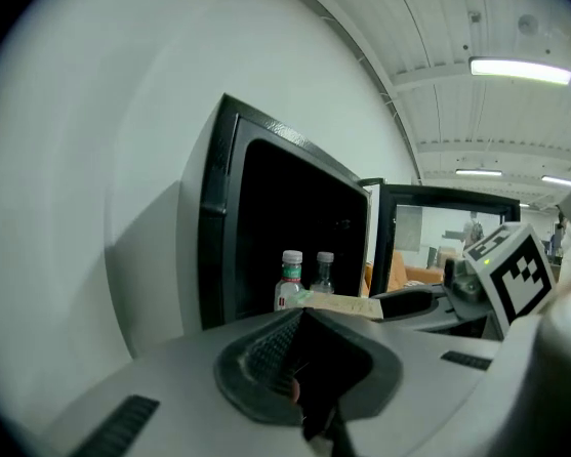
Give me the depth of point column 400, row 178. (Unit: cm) 192.6 cm
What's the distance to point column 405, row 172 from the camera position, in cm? 220.4 cm
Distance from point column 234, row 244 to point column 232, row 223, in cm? 1.9 cm
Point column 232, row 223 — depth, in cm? 14.0 cm
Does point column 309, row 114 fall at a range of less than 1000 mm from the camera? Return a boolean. true
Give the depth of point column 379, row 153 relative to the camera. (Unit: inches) 51.8 in
